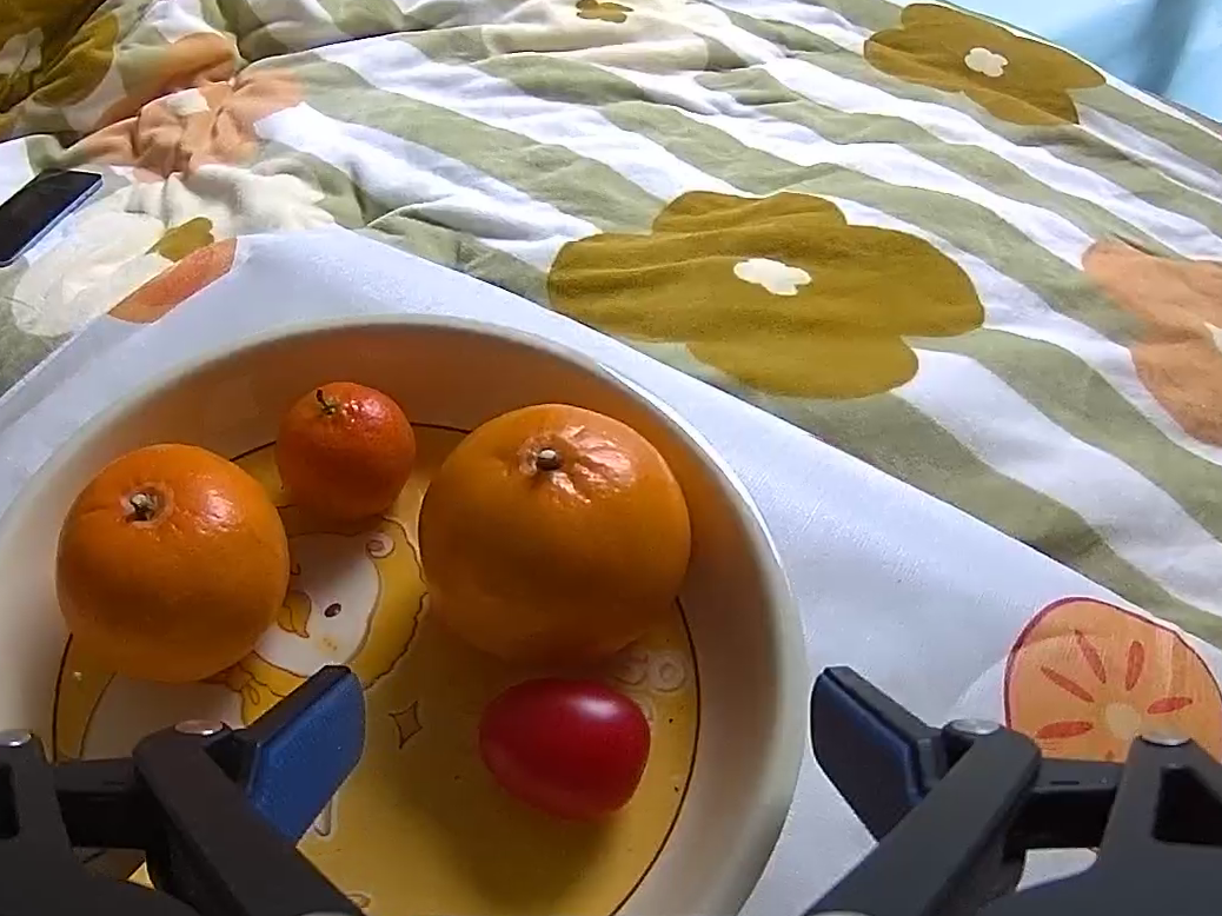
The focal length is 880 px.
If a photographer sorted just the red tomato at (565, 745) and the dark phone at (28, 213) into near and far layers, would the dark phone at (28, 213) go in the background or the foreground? The background.
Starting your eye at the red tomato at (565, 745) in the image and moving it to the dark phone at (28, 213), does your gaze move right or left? Left.
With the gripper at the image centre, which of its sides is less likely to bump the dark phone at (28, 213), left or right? Right.
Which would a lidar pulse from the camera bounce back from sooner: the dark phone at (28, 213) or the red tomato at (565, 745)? The red tomato.
